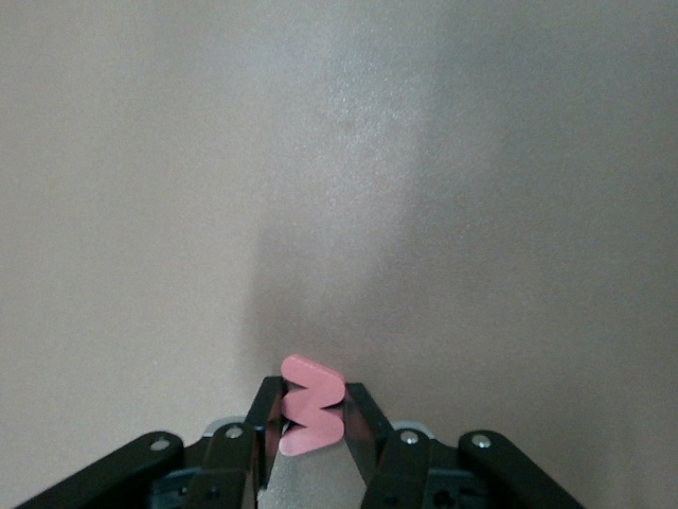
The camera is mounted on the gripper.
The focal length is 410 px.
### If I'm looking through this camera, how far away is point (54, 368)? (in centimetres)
about 17.3 centimetres

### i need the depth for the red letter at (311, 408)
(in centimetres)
about 14.9 centimetres

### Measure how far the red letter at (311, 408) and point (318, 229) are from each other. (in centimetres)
about 6.7 centimetres

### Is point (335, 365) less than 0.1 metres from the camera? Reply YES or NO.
NO

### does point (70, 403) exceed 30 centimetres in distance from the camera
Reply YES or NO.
NO

